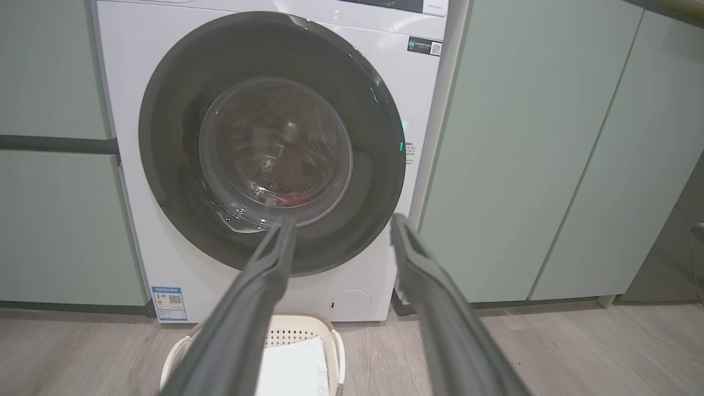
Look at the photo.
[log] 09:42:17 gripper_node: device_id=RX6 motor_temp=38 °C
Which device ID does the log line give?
The device ID in the log line is RX6.
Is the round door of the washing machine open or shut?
Shut
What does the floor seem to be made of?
It seems to be made of wood or wood-look planks.
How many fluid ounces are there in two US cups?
16 US fluid ounces
Camera distance of the door @ (170, 120)?
0.483 m
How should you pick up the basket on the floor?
Grip it by a handle and lift gently, keeping it level.
